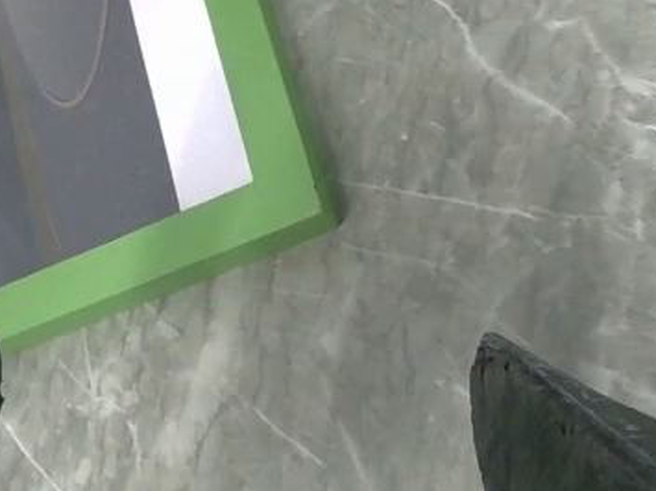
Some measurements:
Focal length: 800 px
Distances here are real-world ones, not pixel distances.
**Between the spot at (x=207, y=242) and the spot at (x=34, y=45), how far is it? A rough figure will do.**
around 13 cm

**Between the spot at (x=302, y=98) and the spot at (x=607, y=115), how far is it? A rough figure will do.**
around 11 cm

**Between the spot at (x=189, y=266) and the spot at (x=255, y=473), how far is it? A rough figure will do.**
around 8 cm

